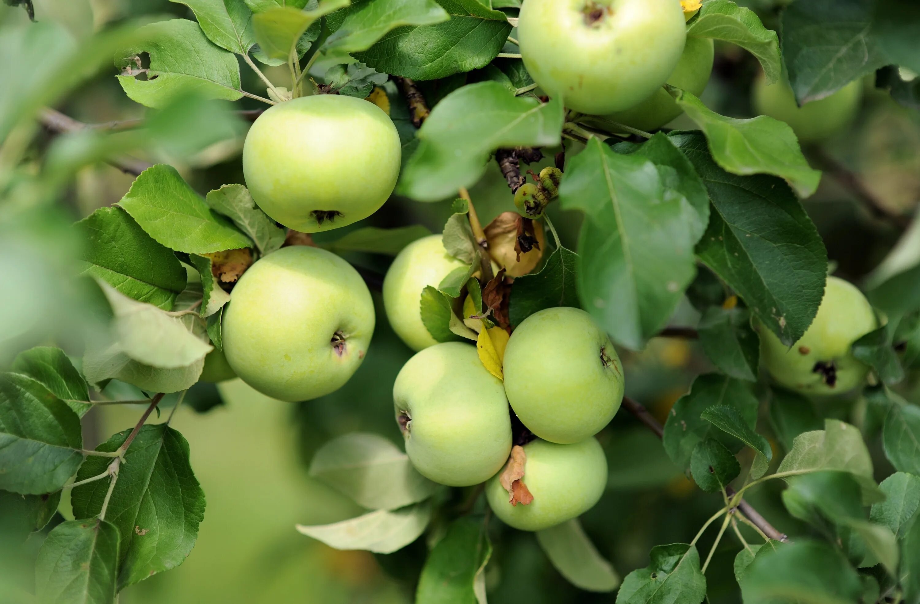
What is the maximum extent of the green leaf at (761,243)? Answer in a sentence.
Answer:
I make the green leaf at (761,243) about 3.7 in.
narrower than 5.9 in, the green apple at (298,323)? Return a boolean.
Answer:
True
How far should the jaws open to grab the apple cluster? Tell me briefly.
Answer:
About 4.0 in, judging by the image.
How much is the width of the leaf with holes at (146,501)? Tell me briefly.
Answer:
Close to 2.3 in.
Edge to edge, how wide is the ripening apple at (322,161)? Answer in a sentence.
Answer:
That'd be about 2.5 in.
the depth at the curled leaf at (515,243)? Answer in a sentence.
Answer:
The curled leaf at (515,243) sits about 17.0 in away.
